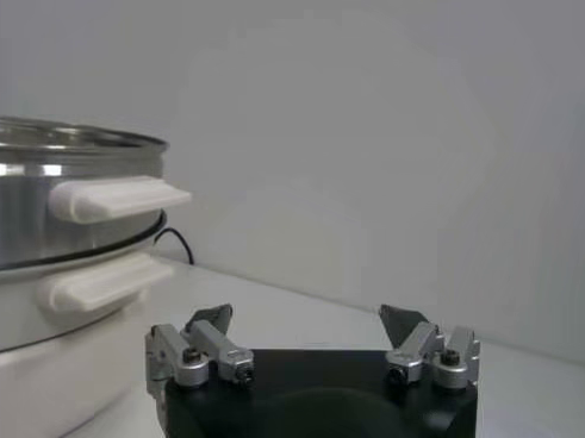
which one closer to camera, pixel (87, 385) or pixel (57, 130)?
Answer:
pixel (87, 385)
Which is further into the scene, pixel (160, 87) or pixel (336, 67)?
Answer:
pixel (160, 87)
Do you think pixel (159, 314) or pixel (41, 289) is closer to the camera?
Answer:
pixel (41, 289)
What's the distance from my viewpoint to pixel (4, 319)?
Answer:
23.3 cm
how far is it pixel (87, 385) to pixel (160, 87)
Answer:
49.3 cm
